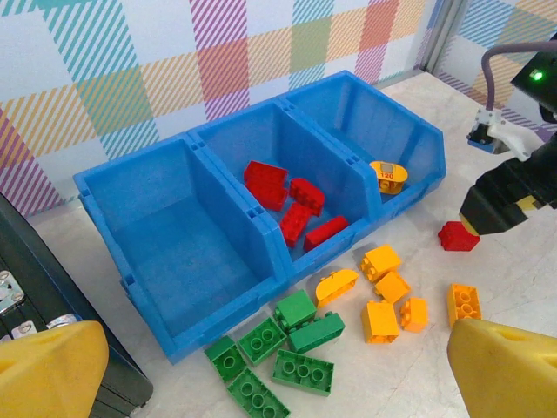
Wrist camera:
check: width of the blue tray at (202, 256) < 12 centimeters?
no
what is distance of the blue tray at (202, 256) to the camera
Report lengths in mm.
approx. 473 millimeters
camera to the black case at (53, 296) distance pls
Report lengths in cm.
approx. 21.3 centimeters
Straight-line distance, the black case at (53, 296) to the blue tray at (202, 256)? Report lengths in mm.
approx. 264 millimeters
